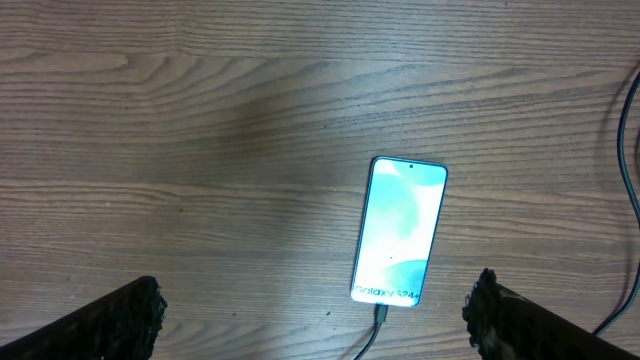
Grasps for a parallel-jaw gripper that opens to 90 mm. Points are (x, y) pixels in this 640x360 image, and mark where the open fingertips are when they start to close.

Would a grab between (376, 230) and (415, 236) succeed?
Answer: No

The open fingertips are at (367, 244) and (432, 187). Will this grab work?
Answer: No

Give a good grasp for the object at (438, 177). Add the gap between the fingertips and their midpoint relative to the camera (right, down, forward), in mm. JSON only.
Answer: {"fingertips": [[351, 241], [434, 251]], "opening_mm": 90, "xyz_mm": [76, 70, 342]}

